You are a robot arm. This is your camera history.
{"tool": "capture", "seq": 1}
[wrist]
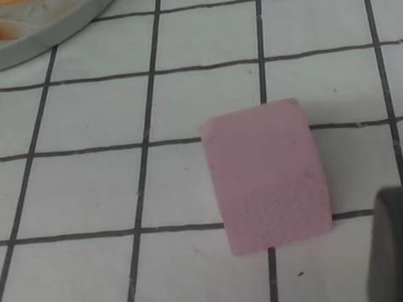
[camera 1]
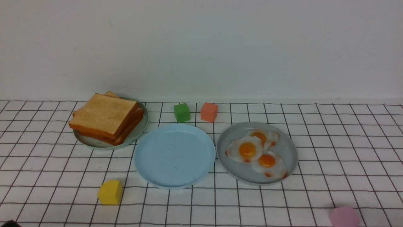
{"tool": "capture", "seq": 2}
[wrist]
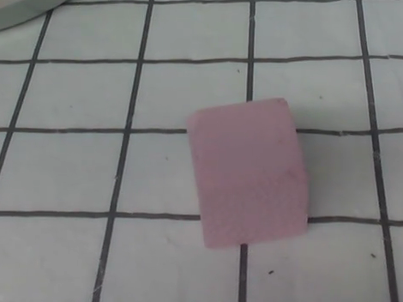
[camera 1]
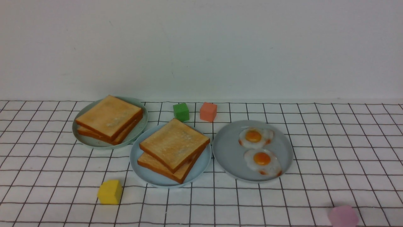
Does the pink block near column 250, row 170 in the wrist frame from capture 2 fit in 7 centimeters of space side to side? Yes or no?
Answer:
Yes.
